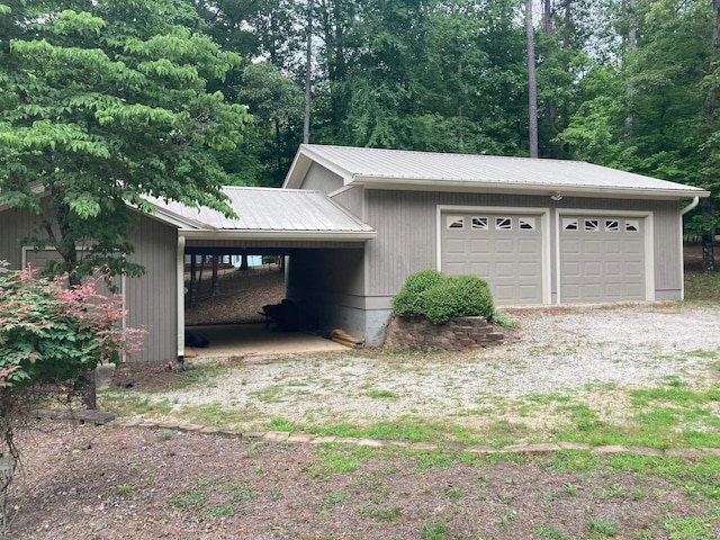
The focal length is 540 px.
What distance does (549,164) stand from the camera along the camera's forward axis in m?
14.6

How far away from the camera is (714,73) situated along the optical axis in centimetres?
1543

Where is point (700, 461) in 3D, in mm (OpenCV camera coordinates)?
(2366, 1334, 3766)

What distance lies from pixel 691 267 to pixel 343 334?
13.1 m

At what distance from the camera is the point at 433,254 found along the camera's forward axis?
35.4 feet

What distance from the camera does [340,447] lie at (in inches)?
165

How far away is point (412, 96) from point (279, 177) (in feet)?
20.5

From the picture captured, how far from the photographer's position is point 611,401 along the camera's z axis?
5414 millimetres

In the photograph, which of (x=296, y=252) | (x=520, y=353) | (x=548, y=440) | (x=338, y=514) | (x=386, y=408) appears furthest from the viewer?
(x=296, y=252)

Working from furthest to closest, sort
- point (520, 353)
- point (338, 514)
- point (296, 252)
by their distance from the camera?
point (296, 252) → point (520, 353) → point (338, 514)

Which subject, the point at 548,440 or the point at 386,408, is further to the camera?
the point at 386,408

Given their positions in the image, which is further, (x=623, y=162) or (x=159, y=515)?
(x=623, y=162)

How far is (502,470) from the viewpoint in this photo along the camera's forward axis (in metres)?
3.68

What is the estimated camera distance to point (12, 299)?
10.6 feet

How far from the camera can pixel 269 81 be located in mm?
18141

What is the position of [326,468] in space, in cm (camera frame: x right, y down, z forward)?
(-23, 139, 378)

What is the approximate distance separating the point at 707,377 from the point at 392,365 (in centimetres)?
406

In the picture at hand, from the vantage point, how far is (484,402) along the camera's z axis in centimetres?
563

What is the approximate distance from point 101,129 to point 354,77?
15799 millimetres

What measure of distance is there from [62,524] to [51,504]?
1.14 feet

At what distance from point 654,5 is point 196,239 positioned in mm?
15800

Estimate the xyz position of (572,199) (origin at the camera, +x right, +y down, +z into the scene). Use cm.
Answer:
(464, -154, 1186)

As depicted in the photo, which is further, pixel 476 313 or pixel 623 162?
pixel 623 162
